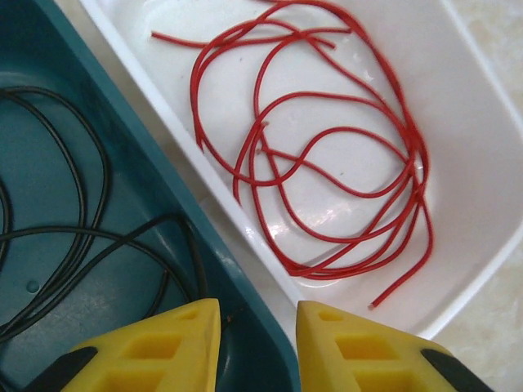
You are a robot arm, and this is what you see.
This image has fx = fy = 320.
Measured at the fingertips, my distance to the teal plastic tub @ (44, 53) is 154 millimeters.
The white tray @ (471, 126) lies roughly 180 millimeters from the fingertips.
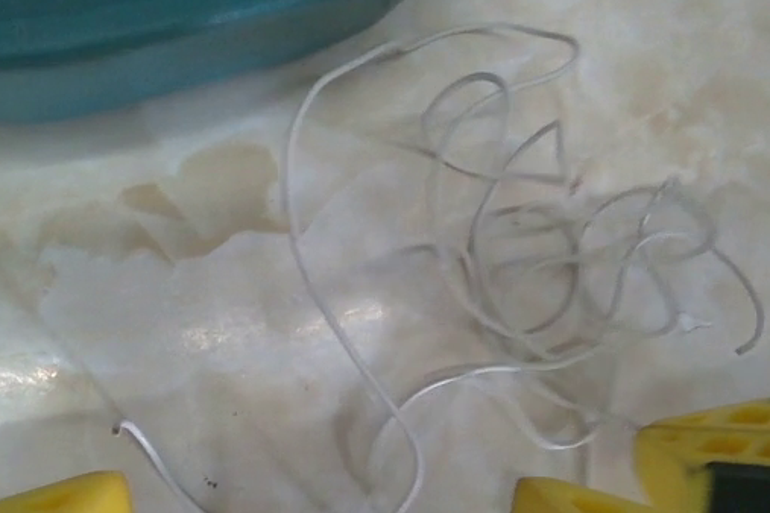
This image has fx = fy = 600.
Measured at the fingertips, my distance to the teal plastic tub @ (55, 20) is 80 millimeters.
